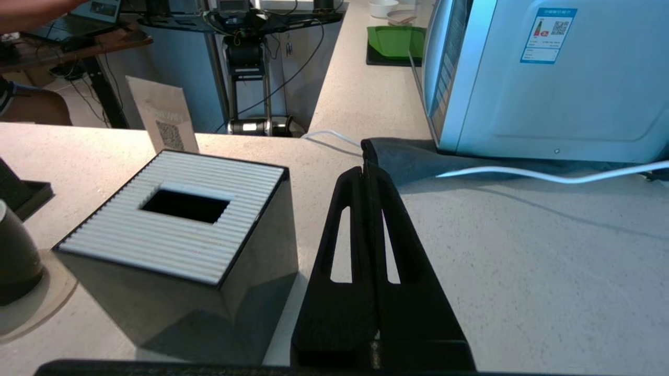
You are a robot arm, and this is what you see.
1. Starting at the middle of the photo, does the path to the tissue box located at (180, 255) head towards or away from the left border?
towards
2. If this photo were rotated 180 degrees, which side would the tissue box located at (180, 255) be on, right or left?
right
